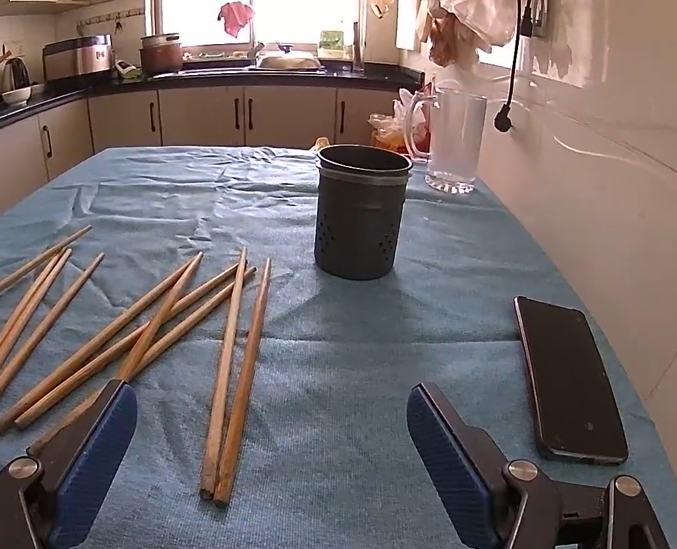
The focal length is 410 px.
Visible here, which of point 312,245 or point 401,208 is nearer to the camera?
point 401,208

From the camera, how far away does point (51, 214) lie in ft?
1.351

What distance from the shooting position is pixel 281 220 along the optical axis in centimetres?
44.0

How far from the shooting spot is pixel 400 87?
1467 mm

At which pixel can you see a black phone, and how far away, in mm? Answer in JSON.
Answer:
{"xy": [573, 381], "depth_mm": 250}

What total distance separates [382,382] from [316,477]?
82 mm

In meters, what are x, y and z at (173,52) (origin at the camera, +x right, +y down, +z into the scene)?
(-0.774, -1.117, 1.668)

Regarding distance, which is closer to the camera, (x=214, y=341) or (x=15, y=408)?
(x=15, y=408)

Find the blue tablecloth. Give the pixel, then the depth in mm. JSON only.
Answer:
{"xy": [345, 546], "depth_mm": 156}

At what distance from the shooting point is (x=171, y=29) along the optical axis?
1803 mm

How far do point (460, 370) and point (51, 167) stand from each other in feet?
5.262

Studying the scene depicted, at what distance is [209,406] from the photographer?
0.713ft

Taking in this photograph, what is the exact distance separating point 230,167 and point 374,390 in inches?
18.18

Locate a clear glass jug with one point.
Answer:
(457, 144)

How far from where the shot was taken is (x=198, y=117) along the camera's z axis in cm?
150.5

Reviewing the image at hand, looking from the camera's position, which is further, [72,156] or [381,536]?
[72,156]

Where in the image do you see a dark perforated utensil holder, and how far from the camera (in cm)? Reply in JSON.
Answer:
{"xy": [362, 213], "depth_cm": 32.2}

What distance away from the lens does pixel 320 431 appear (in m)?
0.213

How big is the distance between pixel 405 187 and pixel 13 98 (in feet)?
5.484

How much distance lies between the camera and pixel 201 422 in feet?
0.677

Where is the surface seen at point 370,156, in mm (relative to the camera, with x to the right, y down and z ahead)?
(32, -110, 367)
